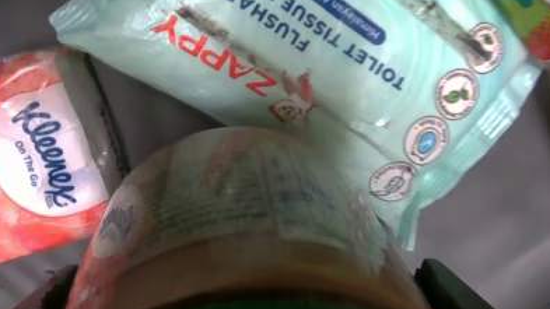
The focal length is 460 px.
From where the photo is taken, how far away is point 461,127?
0.13 m

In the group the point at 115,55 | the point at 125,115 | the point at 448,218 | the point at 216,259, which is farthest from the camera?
the point at 448,218

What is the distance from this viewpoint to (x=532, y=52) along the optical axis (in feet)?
0.44

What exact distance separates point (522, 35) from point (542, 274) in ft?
0.34

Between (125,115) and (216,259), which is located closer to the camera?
(216,259)

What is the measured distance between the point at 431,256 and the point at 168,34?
0.13 m

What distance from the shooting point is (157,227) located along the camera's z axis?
2.93 inches

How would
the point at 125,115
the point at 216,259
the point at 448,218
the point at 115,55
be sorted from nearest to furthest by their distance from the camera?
the point at 216,259 < the point at 115,55 < the point at 125,115 < the point at 448,218

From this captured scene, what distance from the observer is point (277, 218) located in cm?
7.3

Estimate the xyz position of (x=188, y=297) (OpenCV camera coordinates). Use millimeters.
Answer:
(-11, 18, 59)

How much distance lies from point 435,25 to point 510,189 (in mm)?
82

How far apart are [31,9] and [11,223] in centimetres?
6.2

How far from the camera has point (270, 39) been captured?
11.2cm

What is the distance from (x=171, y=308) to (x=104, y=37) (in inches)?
3.00

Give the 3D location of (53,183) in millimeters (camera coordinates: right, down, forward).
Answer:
(-60, 8, 121)

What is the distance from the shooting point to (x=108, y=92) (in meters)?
0.14

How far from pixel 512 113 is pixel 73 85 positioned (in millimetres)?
131

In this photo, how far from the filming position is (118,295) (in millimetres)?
64

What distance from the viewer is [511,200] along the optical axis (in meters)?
0.17

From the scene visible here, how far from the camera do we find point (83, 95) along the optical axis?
0.420ft

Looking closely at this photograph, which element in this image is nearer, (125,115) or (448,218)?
(125,115)

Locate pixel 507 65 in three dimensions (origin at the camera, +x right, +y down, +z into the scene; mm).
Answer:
(68, -26, 133)

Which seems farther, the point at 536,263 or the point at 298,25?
the point at 536,263
